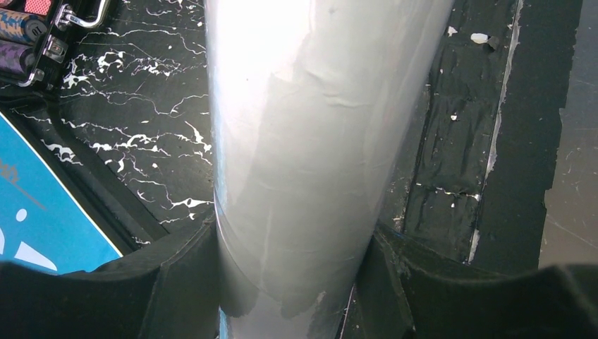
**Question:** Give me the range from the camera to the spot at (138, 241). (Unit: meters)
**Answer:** The camera is 0.357 m from the spot at (138, 241).

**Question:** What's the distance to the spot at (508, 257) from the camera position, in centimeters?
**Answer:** Estimated at 28.1 cm.

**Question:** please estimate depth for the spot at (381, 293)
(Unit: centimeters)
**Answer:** Somewhere near 8.3 cm.

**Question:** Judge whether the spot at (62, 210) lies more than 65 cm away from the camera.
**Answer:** no

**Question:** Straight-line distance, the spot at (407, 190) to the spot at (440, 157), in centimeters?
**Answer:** Just about 4.7 cm.

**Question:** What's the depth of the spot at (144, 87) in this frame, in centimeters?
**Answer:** 39.1 cm or so.

